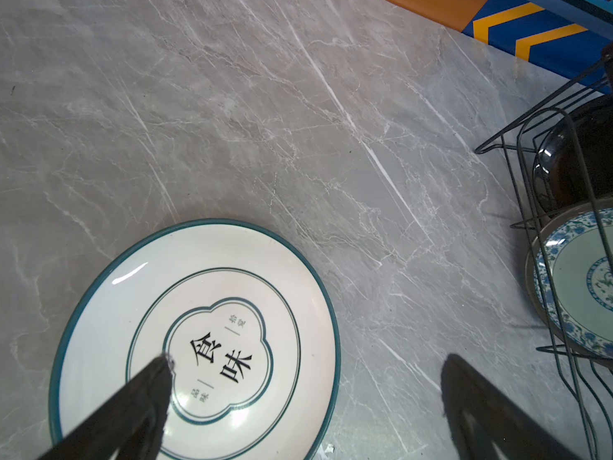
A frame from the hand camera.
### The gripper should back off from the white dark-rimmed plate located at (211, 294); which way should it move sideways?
Right

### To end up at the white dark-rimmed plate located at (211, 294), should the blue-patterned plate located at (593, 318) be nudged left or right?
Left

